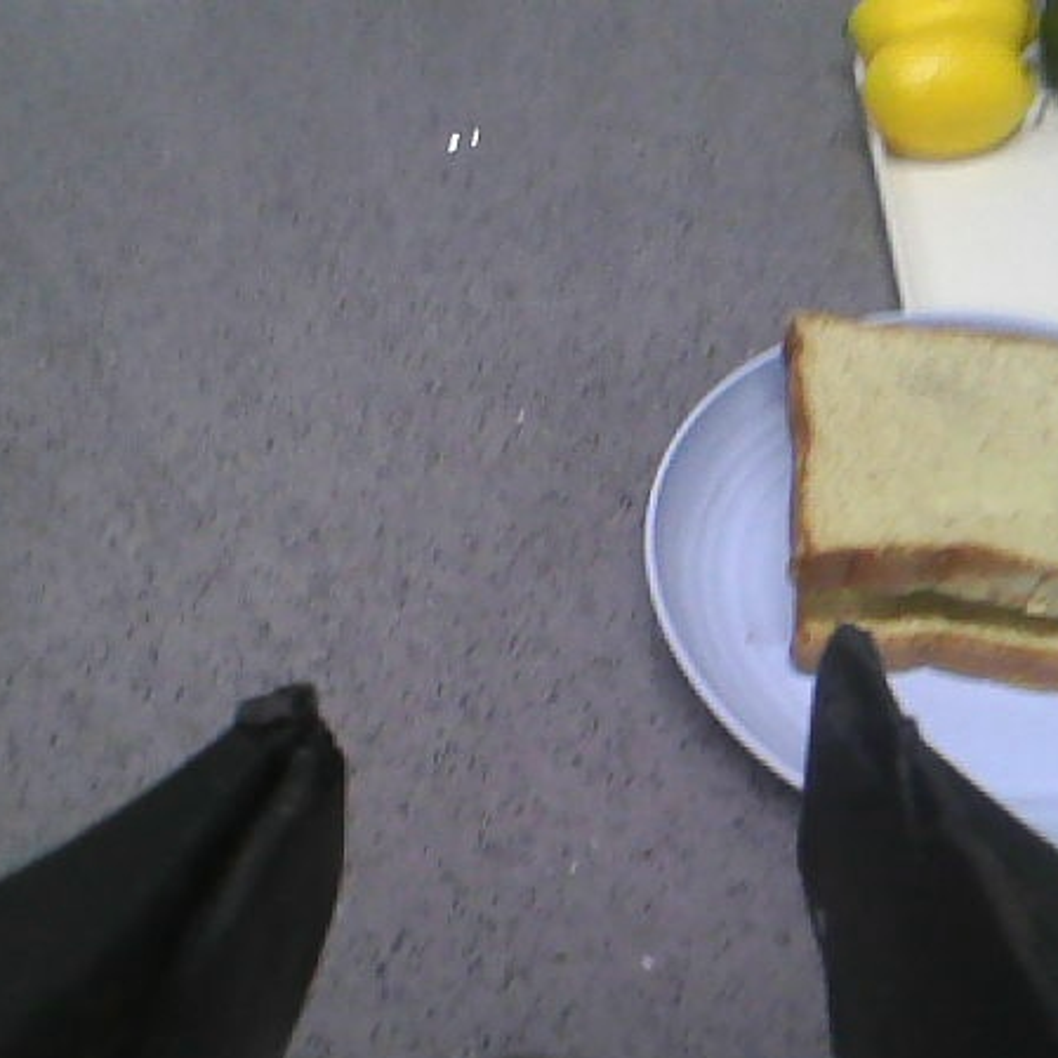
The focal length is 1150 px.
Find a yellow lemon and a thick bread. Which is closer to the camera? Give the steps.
Yellow lemon: at (941, 93), depth ≈ 51.5 cm
Thick bread: at (1042, 477), depth ≈ 34.9 cm
Compare the depths: 34.9 < 51.5
Closer to the camera: thick bread
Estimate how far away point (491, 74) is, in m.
0.631
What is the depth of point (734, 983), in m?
0.313
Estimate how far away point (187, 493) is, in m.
0.442
